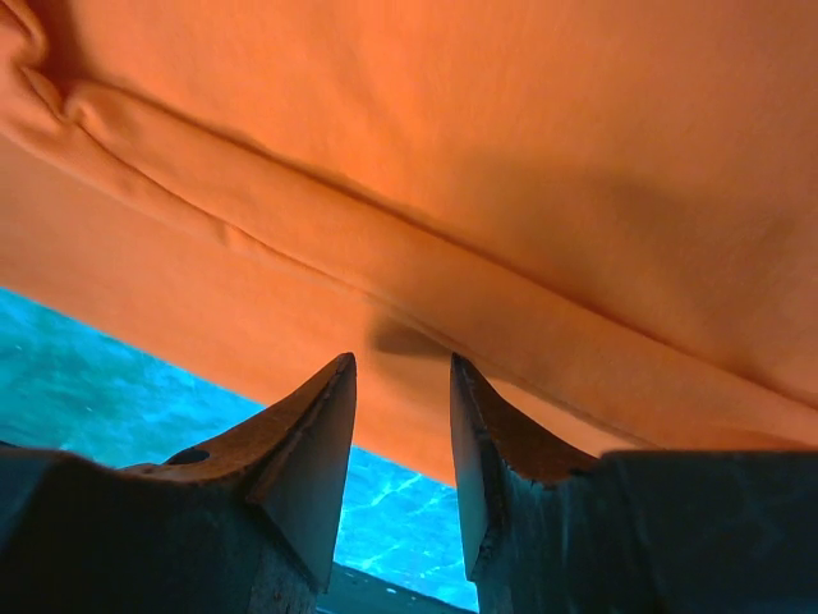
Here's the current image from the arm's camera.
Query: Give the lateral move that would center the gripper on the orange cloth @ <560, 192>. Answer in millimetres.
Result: Right 37 millimeters
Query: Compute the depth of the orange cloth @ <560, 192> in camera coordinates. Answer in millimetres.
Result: About 113 millimeters
